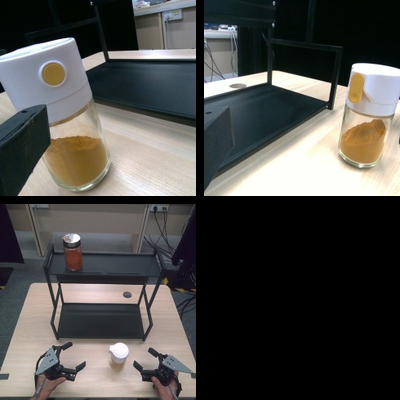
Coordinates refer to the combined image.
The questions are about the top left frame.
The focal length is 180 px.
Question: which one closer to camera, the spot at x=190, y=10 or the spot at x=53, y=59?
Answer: the spot at x=53, y=59

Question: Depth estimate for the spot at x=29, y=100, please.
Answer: ~77 millimeters

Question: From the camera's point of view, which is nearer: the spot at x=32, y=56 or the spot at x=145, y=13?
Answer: the spot at x=32, y=56

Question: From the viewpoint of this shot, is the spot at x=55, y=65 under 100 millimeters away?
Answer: yes

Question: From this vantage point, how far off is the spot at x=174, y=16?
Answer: ~1339 millimeters

